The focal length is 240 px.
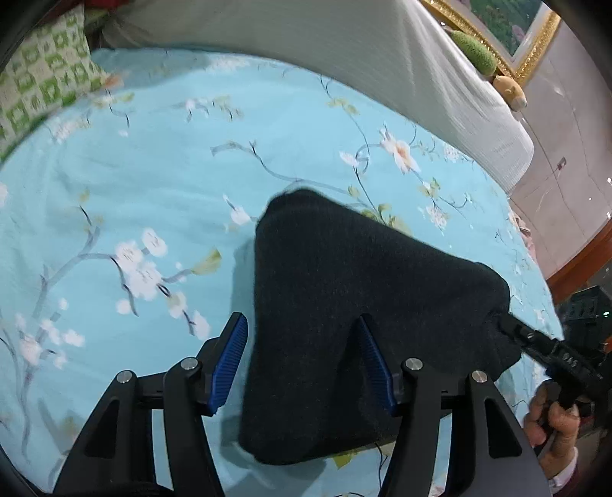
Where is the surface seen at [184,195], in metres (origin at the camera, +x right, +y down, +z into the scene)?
(-0.104, -0.056, 0.188)

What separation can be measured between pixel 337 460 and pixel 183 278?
0.561 feet

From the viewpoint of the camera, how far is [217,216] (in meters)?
0.19

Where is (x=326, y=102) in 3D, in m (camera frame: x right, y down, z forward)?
(0.046, -0.283, 0.360)

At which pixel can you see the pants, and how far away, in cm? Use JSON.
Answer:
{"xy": [344, 306], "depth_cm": 11.5}

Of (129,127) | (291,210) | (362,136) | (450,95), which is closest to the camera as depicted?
(291,210)

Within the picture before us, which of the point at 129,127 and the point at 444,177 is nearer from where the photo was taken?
the point at 129,127

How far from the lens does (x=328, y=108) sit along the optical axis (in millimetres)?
356

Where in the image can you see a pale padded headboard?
[344,46]

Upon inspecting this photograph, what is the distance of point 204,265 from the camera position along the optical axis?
166 millimetres

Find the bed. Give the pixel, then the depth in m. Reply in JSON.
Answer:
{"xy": [153, 172], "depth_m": 0.186}

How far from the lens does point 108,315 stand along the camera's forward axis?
0.12m

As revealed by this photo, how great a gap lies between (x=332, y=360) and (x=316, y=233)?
6.7 cm

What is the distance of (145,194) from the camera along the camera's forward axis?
172 mm

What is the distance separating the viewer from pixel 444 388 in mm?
63

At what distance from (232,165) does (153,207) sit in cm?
9.5

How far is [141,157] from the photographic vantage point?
187mm

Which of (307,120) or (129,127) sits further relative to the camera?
(307,120)

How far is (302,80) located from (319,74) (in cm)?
5.8

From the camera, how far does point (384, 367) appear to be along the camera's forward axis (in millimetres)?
76
